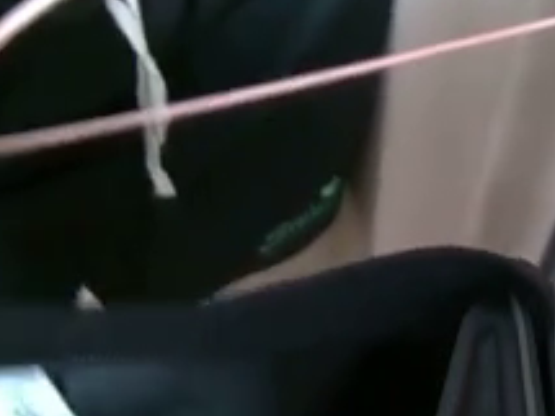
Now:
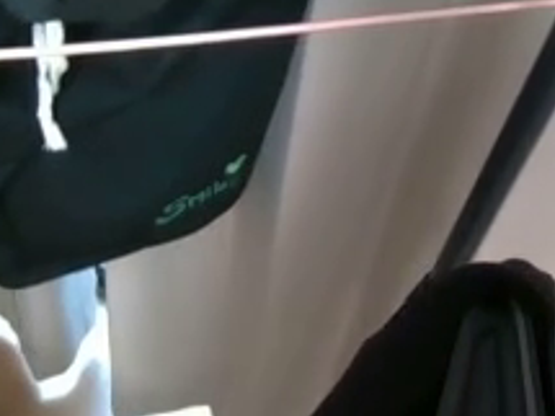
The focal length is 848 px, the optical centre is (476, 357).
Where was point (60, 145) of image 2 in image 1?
[169, 192]
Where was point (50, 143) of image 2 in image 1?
[160, 190]
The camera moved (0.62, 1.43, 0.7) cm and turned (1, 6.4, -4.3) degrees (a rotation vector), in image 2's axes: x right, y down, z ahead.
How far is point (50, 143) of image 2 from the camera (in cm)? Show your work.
Match in image 1: (160, 190)
Lens distortion: too large to triangulate
Depth ≈ 56.0 cm
